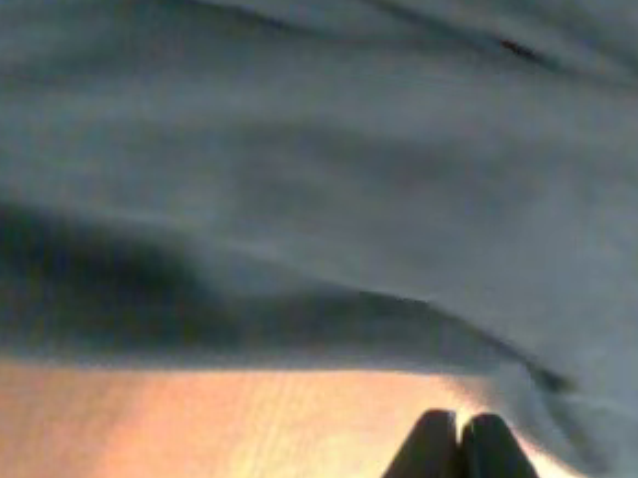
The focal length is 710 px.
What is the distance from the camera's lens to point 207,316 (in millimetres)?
164

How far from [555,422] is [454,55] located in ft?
0.289

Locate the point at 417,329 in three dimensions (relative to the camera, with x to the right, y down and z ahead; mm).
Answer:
(23, 21, 167)

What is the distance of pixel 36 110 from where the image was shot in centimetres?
14.7

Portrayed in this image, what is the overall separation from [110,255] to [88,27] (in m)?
0.048

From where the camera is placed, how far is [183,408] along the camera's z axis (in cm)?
17.1

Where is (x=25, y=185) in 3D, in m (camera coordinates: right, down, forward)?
(-0.057, -0.011, 0.154)

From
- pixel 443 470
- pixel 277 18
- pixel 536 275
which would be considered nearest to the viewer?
pixel 443 470

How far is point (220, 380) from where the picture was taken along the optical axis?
168mm

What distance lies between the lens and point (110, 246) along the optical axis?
6.33 inches

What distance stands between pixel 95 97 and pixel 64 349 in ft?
0.181

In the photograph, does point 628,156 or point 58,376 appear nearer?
point 628,156

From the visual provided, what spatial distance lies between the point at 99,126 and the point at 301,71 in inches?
1.60

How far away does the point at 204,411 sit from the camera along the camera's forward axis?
6.74 inches

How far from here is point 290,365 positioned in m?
0.166

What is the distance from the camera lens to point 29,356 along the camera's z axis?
0.167 meters

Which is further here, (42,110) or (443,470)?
(42,110)

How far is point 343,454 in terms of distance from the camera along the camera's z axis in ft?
0.573

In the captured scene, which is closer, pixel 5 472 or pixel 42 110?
pixel 42 110

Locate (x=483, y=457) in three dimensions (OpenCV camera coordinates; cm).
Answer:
(1.8, 2.4, 7.7)

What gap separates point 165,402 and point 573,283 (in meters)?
0.096

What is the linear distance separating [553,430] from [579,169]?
0.062m

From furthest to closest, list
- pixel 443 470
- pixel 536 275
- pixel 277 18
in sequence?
pixel 536 275, pixel 277 18, pixel 443 470
